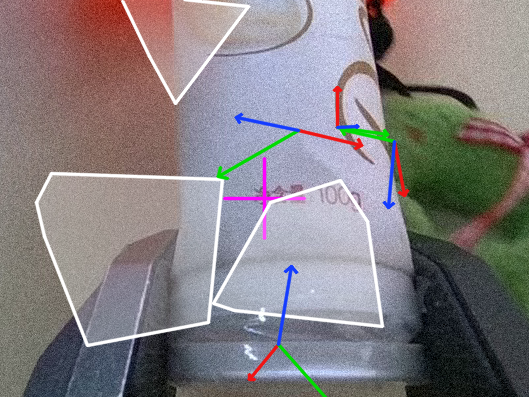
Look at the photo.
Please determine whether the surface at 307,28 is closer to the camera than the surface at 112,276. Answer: No
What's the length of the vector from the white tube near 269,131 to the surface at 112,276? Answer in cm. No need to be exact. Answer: 3
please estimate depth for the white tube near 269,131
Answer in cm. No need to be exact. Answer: 8
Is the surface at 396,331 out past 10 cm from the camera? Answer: No
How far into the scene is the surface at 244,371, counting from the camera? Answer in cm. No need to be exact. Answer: 7
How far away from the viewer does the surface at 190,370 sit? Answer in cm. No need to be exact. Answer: 7
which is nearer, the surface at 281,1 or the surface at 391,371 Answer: surface at 391,371
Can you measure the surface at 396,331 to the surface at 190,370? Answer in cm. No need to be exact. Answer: 3
